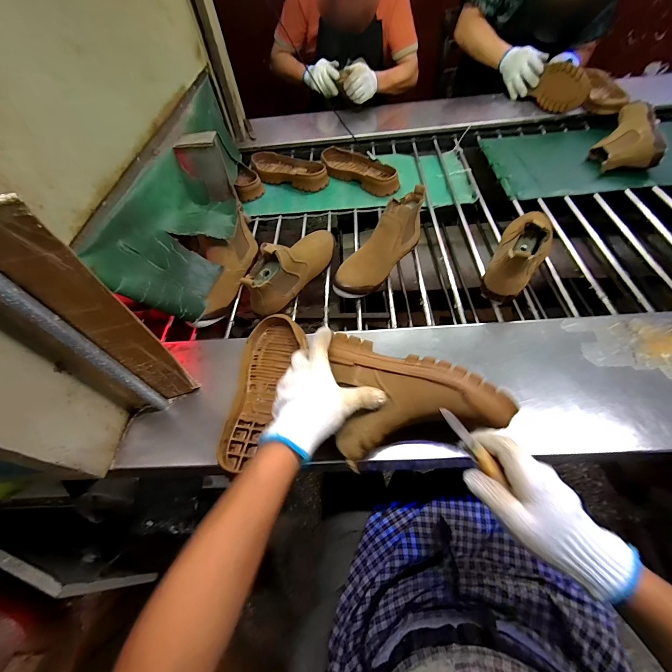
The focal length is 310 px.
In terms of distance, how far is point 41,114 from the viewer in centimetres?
41.2

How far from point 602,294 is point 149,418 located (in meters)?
0.900

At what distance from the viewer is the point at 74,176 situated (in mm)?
448

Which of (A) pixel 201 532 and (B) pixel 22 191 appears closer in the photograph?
(A) pixel 201 532

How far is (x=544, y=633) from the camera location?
1.341 feet

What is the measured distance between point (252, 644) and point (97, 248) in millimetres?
1031

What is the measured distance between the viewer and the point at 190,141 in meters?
0.684

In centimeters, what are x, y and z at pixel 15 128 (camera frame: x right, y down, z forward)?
(-38.6, -25.0, 37.6)

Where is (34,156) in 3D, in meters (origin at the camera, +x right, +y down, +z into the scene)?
(-0.381, -0.227, 0.394)

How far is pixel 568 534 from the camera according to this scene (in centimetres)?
29.5

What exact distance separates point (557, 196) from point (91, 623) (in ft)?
5.187

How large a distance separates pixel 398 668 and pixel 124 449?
474 mm

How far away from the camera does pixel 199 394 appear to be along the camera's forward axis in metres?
0.556

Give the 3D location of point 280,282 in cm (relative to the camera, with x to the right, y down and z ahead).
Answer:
(-11.0, -10.5, 61.5)

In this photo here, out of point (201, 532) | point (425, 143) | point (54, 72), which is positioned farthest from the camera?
point (425, 143)

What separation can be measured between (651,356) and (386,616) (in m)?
0.575

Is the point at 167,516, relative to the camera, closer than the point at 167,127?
Yes

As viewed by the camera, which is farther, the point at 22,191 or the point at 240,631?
the point at 240,631

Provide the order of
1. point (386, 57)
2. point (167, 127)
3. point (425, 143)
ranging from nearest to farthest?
point (167, 127), point (425, 143), point (386, 57)

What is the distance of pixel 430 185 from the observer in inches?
36.74

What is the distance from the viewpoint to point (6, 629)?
0.613 m

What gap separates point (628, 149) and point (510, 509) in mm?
1003

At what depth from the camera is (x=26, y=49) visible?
40.3cm
